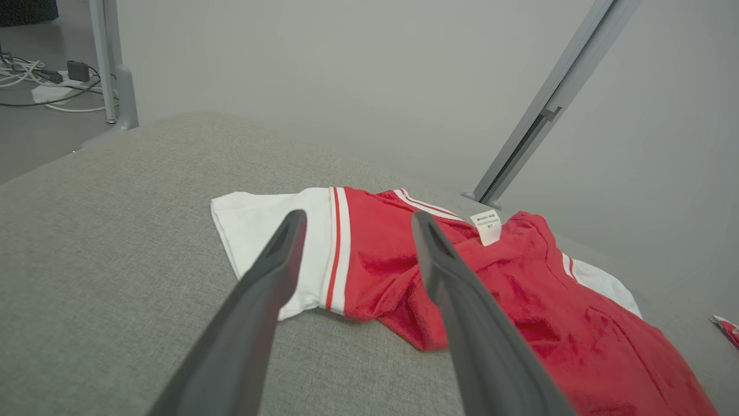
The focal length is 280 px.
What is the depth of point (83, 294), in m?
0.167
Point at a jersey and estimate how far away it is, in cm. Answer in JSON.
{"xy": [616, 367], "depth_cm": 20.2}
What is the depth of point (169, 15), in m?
0.646
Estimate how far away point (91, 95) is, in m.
1.035
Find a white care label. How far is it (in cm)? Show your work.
Location: (486, 220)
Edges: (483, 213), (495, 241)
Apparent size = √((495 − 483)² + (241 − 213)²) = 30 px
Physical size ≈ 2.8 cm
Depth = focal length × physical size ÷ apparent size = 280 × 2.8 ÷ 30 = 26.1 cm
